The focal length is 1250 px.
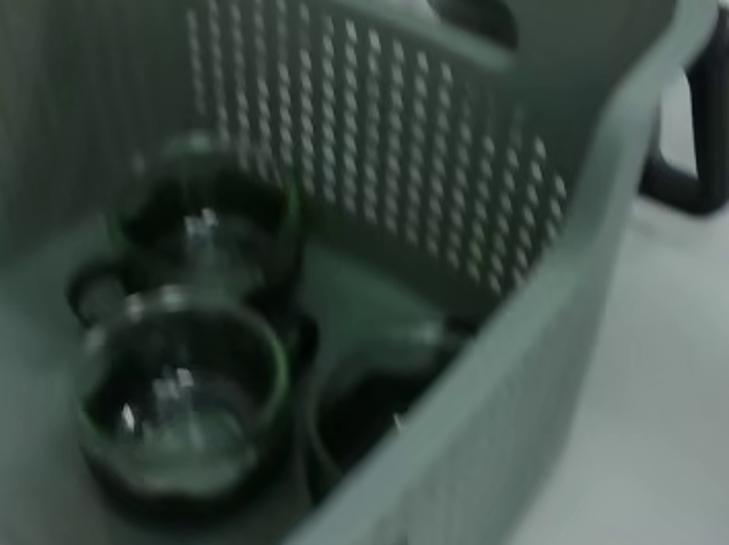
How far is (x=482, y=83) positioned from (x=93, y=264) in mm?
162

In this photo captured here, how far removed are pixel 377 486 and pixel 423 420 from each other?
0.02 meters

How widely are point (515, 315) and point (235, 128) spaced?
23.5 centimetres

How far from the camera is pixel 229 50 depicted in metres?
0.48

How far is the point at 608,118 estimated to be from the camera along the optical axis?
300 mm

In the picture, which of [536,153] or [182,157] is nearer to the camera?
[536,153]

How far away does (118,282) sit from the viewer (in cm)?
47.2

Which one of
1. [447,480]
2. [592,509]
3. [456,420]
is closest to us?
[456,420]

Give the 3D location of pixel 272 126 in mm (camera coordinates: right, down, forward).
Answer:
(-36, -58, 495)

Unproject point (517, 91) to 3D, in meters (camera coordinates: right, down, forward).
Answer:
(0.050, -0.059, 0.411)

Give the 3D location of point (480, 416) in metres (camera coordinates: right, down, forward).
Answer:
(0.030, 0.037, 0.322)

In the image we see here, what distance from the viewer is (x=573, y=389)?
0.42m

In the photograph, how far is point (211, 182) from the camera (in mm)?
511

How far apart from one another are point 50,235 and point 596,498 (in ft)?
0.81

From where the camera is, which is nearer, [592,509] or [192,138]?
[592,509]

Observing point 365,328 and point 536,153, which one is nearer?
point 536,153

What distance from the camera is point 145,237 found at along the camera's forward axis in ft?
1.67

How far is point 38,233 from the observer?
1.709 ft

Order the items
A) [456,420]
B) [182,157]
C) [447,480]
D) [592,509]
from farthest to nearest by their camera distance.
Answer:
1. [182,157]
2. [592,509]
3. [447,480]
4. [456,420]

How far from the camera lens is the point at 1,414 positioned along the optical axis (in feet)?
1.54

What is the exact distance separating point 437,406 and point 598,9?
0.481 feet

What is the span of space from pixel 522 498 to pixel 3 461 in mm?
189

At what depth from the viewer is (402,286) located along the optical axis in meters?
0.51
